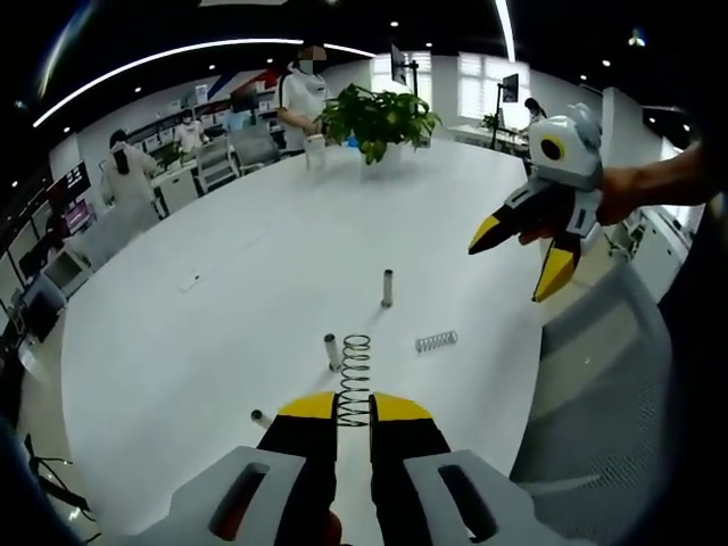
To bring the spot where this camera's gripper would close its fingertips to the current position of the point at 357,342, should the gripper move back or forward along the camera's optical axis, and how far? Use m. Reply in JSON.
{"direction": "forward", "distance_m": 0.173}

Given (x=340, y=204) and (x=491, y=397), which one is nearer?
(x=491, y=397)

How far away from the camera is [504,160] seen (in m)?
1.110

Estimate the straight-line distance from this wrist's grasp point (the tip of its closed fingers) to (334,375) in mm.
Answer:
151

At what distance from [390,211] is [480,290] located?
303 mm

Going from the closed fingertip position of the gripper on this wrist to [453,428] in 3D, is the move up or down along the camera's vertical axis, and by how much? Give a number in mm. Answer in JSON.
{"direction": "down", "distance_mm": 88}

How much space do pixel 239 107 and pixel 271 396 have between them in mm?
4343

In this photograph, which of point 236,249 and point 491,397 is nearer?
point 491,397

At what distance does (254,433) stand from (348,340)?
160 mm

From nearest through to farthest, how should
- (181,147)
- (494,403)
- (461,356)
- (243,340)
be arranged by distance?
(494,403)
(461,356)
(243,340)
(181,147)

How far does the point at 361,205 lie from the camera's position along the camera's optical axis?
58.7 cm

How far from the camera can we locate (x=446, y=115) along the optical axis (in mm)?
4113

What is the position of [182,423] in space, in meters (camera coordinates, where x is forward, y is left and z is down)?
(0.198, 0.214, 0.171)

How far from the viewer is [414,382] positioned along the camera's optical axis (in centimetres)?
24.3

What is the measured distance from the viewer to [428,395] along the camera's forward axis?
0.230 metres

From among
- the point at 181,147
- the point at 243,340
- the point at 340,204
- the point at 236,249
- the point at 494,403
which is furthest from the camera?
the point at 181,147

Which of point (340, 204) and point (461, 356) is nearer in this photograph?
point (461, 356)

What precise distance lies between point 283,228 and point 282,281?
0.630 feet

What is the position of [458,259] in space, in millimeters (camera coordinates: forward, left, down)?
(400, -180, -43)

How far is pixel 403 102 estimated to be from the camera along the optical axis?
54.8 cm

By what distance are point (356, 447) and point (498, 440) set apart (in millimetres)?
148

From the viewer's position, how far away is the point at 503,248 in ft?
1.384

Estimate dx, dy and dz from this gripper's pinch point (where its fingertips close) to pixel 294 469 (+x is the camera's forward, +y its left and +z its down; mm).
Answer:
(-67, 21, -9)

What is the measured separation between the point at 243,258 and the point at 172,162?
335.3 cm

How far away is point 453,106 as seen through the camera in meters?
3.906

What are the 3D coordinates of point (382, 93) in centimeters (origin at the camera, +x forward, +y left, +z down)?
(56.7, -7.7, -58.6)

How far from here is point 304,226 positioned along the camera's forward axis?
51.9cm
